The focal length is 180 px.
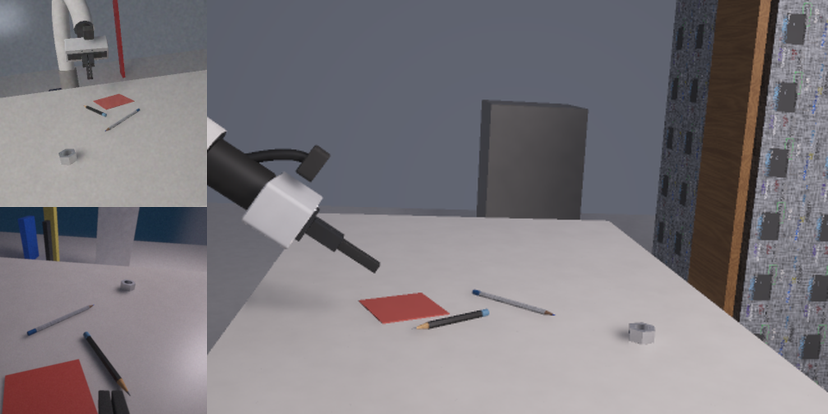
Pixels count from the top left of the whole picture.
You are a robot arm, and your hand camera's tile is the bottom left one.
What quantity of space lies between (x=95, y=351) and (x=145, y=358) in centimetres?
7.6

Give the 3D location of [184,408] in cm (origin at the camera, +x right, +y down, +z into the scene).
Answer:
(9.3, 11.2, 20.5)

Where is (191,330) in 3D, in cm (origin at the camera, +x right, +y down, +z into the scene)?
(16.0, 3.5, 33.1)

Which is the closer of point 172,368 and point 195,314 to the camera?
point 172,368

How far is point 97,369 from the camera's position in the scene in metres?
0.24

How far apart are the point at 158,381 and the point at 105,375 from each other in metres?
0.07

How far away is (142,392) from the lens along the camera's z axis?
216 millimetres

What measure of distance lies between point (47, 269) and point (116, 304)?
26.7 cm

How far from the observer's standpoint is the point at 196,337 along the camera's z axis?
313mm

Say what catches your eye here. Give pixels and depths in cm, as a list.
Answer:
- nut (127, 286): 43.5 cm
- tile (49, 402): 19.1 cm
- pencil (106, 362): 23.7 cm

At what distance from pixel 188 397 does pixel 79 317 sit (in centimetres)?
21.0

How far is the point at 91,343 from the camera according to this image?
26.7cm

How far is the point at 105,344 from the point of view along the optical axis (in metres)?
0.28

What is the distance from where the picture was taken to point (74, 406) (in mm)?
190

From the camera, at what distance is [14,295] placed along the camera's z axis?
37.9 cm

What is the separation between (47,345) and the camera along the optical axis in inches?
10.41

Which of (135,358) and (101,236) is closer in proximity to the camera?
(135,358)
